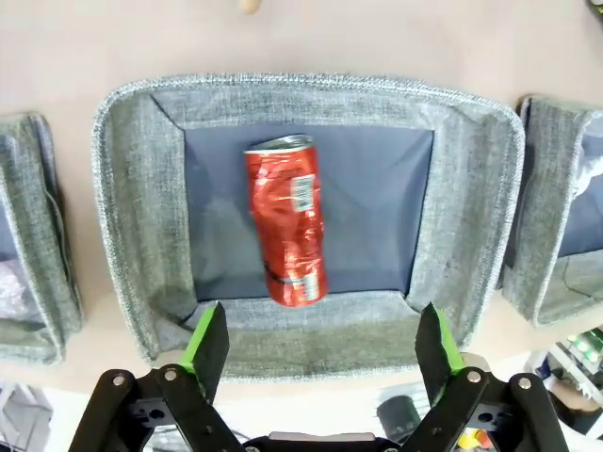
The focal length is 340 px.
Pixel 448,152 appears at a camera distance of 27.3 cm.
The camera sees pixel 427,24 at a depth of 23.8 cm.
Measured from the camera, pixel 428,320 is 12.8 cm away.
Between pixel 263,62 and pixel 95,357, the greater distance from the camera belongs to pixel 95,357.
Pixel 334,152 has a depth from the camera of 26.8 cm.
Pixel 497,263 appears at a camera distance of 23.8 cm.
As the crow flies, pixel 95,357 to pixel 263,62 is 35.5 cm.
